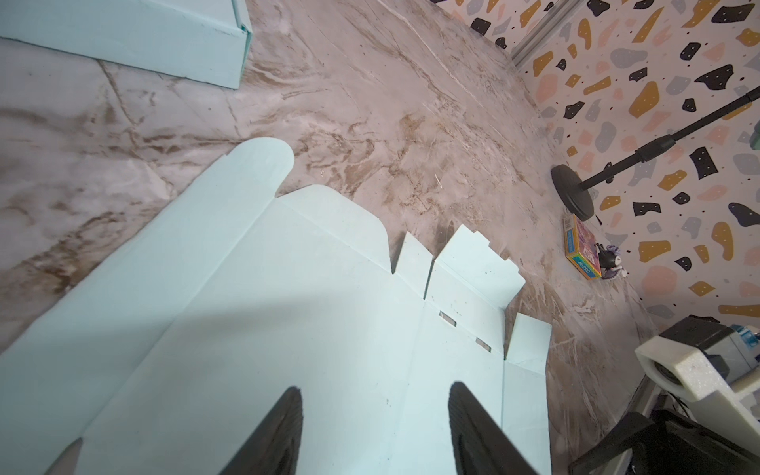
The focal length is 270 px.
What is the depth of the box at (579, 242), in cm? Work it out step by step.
Actual size: about 9.8 cm
Edge pixels: (575, 215), (585, 277)
Apparent size = sqrt((585 - 575)^2 + (277 - 215)^2) = 63 px
Distance = focal length * actual size / apparent size = 270 * 9.8 / 63 = 42.0 cm
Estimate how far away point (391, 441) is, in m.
0.168
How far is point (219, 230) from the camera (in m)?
0.160
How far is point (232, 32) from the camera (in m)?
0.171
